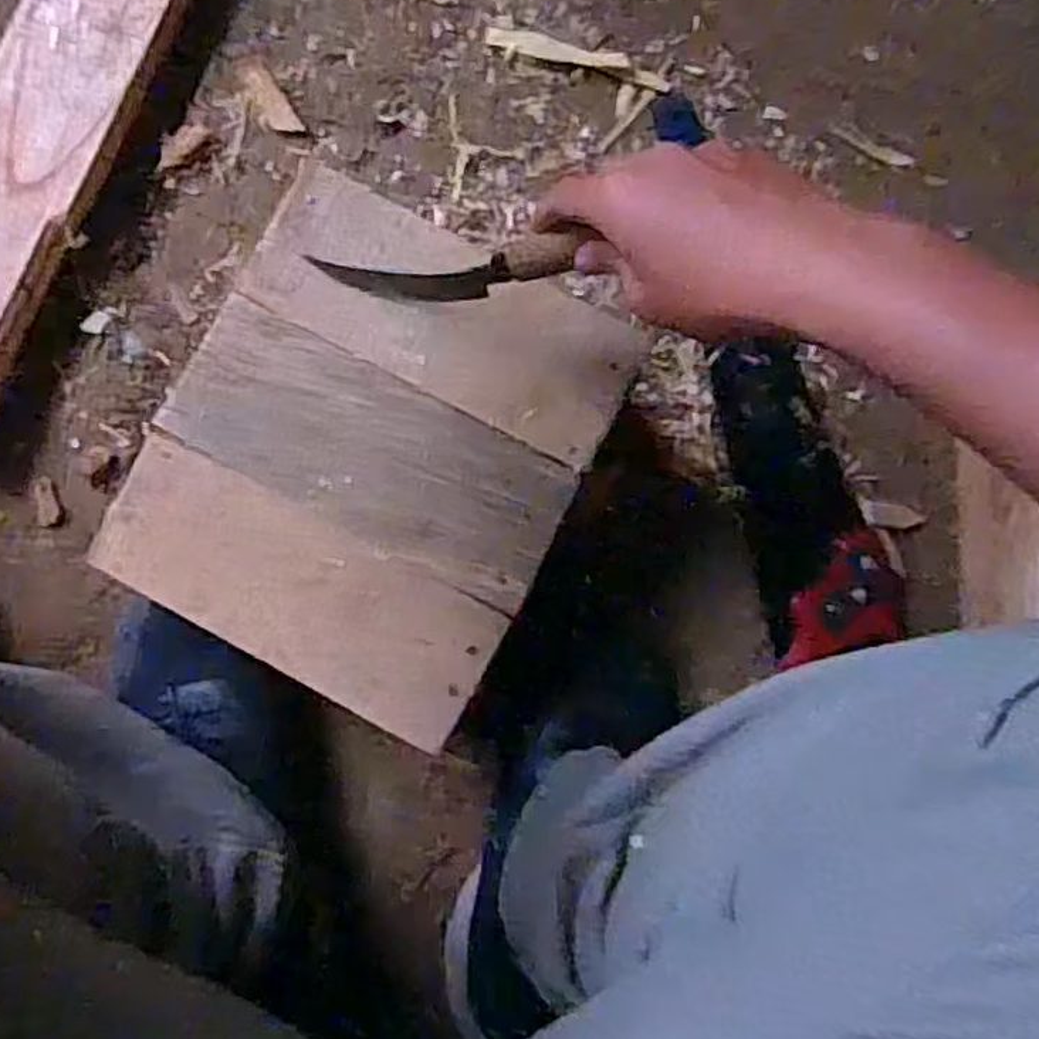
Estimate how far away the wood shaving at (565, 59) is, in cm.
67.1
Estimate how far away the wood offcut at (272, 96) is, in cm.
66.0
